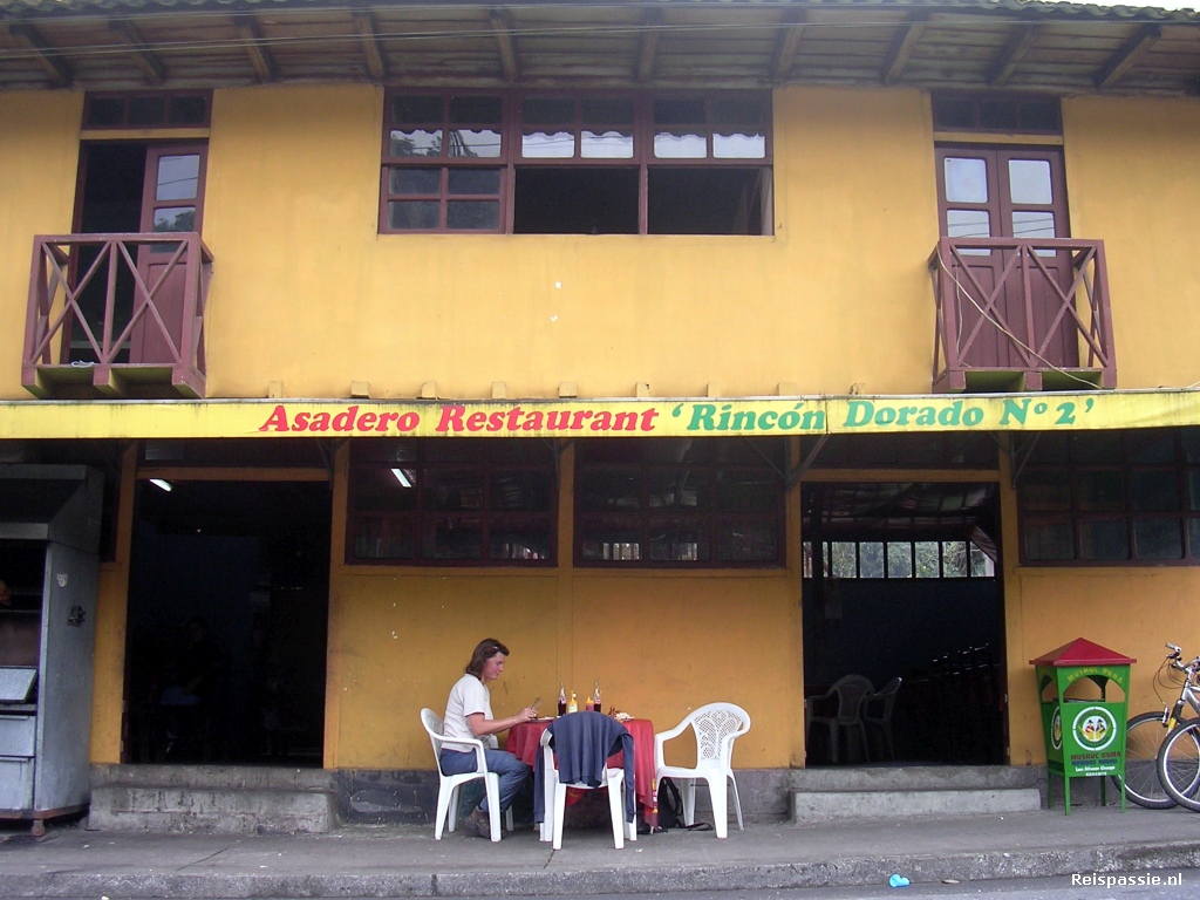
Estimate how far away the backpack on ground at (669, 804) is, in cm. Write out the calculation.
Endpoints: (667, 779), (671, 828)
Real span ≈ 37.7 cm
Span in the image = √((671 − 667)² + (828 − 779)²) = 49 px
Focal length ≈ 1130 px
Depth = focal length × real span ÷ span in the image = 1130 × 37.7 ÷ 49 = 869.4 cm
